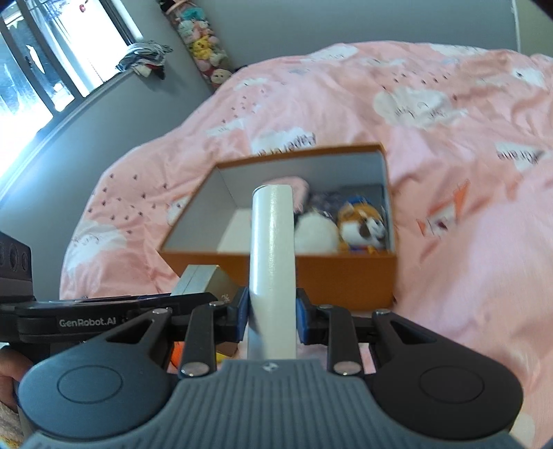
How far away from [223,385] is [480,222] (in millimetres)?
316

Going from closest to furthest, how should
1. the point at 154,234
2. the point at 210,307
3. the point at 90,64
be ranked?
the point at 210,307, the point at 154,234, the point at 90,64

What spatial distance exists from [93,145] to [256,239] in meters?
1.607

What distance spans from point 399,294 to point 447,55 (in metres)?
0.903

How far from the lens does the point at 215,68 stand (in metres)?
1.820

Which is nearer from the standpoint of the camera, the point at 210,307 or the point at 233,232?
the point at 210,307

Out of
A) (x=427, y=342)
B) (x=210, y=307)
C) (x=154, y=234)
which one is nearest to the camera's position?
(x=427, y=342)

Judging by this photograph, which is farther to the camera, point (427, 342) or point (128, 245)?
point (128, 245)

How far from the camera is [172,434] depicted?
33mm

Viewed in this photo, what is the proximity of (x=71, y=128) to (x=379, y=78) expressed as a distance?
1554 mm

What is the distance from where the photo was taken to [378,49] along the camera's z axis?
0.774 meters

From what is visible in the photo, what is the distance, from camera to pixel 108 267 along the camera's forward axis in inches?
15.87

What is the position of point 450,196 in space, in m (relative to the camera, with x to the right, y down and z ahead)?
(0.267, -0.053, 0.319)

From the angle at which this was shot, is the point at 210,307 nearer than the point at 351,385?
No

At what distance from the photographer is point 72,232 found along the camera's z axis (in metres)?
1.171

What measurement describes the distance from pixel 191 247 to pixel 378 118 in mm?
463

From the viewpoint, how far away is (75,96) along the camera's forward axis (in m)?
1.090

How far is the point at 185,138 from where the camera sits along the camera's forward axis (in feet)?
2.521

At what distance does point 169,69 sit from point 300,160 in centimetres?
186.0

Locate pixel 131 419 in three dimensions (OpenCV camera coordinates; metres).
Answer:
(-0.027, 0.036, 0.034)

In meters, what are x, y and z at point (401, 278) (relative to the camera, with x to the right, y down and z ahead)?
(0.163, 0.059, 0.295)

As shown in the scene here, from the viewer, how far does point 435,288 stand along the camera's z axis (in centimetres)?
23.4

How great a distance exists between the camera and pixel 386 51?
746mm
